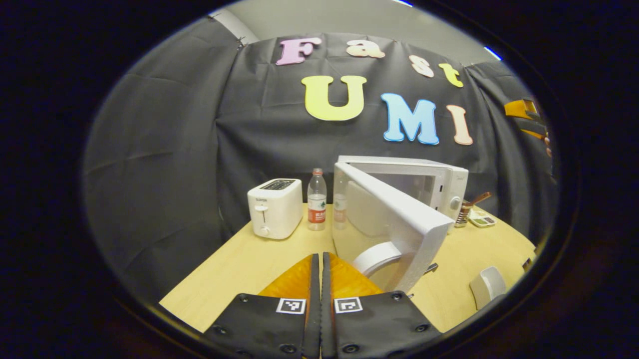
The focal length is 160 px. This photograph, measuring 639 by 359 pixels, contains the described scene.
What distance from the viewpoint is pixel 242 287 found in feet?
0.854

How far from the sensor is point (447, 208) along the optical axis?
402 millimetres

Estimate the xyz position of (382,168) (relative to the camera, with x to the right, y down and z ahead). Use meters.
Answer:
(0.177, -0.042, 0.428)

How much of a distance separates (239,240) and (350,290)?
1.674ft

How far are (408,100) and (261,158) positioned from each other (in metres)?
0.906

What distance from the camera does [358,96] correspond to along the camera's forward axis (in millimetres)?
716

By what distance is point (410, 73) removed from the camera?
0.673 meters

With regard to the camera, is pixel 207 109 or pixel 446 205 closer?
pixel 446 205

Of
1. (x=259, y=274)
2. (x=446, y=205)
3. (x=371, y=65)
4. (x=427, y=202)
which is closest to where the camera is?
(x=259, y=274)

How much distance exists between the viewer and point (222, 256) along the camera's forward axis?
0.363m

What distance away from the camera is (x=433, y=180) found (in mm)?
421

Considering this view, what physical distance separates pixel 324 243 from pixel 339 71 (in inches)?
38.57

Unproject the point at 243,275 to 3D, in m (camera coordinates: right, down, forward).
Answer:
(-0.193, 0.269, 0.304)

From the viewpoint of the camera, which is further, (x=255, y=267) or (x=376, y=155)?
(x=376, y=155)

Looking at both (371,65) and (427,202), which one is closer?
(427,202)

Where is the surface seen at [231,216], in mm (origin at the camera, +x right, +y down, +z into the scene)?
(-546, 245, 859)

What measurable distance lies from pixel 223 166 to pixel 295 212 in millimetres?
544

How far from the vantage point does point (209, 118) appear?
0.648m

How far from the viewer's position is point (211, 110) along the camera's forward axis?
0.646m

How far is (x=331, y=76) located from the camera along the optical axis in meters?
0.714

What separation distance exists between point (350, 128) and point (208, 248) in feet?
3.371

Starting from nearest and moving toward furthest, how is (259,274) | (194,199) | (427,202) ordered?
(259,274)
(427,202)
(194,199)

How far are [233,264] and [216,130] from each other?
30.68 inches
